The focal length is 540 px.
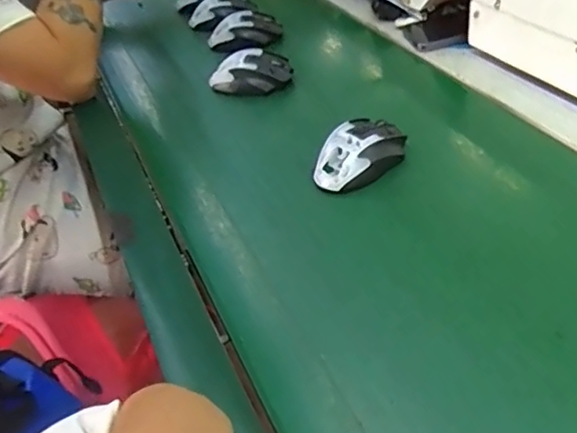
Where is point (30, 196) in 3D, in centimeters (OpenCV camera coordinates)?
(-40.2, -3.3, 89.2)

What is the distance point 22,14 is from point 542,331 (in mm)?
706

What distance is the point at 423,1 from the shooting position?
0.817 metres

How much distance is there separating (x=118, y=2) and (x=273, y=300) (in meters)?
0.870

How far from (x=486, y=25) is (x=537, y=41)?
9.1 centimetres

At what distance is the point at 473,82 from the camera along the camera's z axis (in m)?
0.689

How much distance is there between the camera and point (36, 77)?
2.454ft

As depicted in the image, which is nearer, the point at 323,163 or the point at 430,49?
the point at 323,163

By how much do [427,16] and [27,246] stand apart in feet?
2.403

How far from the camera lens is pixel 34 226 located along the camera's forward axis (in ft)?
2.917

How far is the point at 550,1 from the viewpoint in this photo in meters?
0.581

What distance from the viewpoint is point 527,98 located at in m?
0.638

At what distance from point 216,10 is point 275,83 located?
0.292 meters

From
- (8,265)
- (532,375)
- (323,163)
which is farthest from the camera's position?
(8,265)

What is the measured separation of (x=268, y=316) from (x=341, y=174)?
0.176 m

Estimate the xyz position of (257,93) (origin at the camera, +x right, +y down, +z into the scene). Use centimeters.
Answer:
(-4.2, -17.5, 76.9)

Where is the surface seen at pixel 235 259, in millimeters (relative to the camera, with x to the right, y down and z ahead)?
(-50, 41, 529)

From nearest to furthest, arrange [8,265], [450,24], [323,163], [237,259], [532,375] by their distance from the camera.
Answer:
[532,375] → [237,259] → [323,163] → [450,24] → [8,265]

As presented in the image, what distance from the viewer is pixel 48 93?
78.7 cm

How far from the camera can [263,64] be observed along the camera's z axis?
0.760m

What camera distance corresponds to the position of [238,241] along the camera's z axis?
0.547 meters

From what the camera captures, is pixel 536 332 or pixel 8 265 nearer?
pixel 536 332

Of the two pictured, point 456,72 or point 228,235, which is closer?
point 228,235
